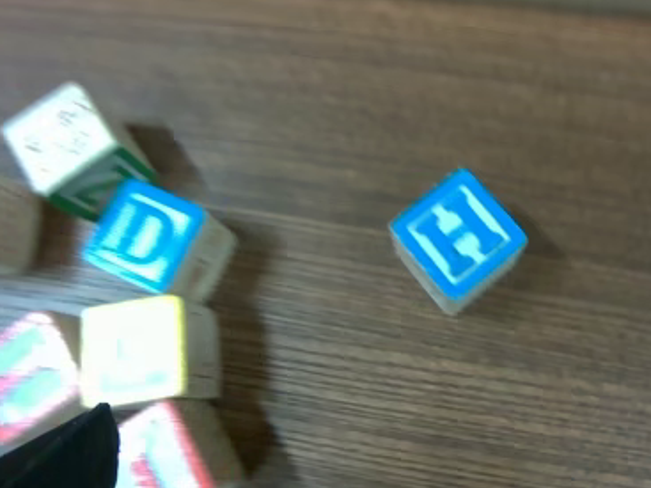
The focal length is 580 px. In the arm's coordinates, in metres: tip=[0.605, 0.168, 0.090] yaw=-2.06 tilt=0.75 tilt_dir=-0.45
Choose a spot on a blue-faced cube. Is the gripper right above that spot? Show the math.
Blue-faced cube: at (458, 235)
Where the gripper would land: (406, 433)
Offset right in the image ≈ 0.016 m
Offset up in the image ≈ 0.056 m
Image right, in the arm's axes = (cos(yaw), sin(yaw)) = (cos(-2.06), sin(-2.06)) = (-0.470, -0.883)
Image up, in the arm's axes = (-sin(yaw), cos(yaw)) = (0.883, -0.470)
Move = offset right × image right + offset up × image up = 0.016 × (-0.470, -0.883) + 0.056 × (0.883, -0.470) = (0.042, -0.040) m
Goal = tip + move = (0.605, 0.168) + (0.042, -0.040) = (0.647, 0.128) m
Length of the move = √(0.042² + (-0.040)²) = 0.058 m
Lined up (within 0.02 m)? 0.058 ≥ 0.02, so no
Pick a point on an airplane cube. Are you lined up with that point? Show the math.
Airplane cube: at (78, 155)
Where the gripper would land: (406, 433)
Offset right in the image ≈ -0.106 m
Offset up in the image ≈ 0.085 m
Image right, in the arm's axes = (cos(yaw), sin(yaw)) = (cos(-2.06), sin(-2.06)) = (-0.470, -0.883)
Image up, in the arm's axes = (-sin(yaw), cos(yaw)) = (0.883, -0.470)
Move = offset right × image right + offset up × image up = -0.106 × (-0.470, -0.883) + 0.085 × (0.883, -0.470) = (0.125, 0.054) m
Goal = tip + move = (0.605, 0.168) + (0.125, 0.054) = (0.730, 0.222) m
Length of the move = √(0.125² + 0.054²) = 0.136 m
Lined up (within 0.02 m)? 0.136 ≥ 0.02, so no
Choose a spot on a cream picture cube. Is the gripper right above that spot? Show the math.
Cream picture cube: at (149, 338)
Where the gripper would land: (406, 433)
Offset right in the image ≈ -0.074 m
Offset up in the image ≈ 0.026 m
Image right, in the arm's axes = (cos(yaw), sin(yaw)) = (cos(-2.06), sin(-2.06)) = (-0.470, -0.883)
Image up, in the arm's axes = (-sin(yaw), cos(yaw)) = (0.883, -0.470)
Move = offset right × image right + offset up × image up = -0.074 × (-0.470, -0.883) + 0.026 × (0.883, -0.470) = (0.058, 0.053) m
Goal = tip + move = (0.605, 0.168) + (0.058, 0.053) = (0.663, 0.221) m
Length of the move = √(0.058² + 0.053²) = 0.079 m
Lined up (within 0.02 m)? 0.079 ≥ 0.02, so no
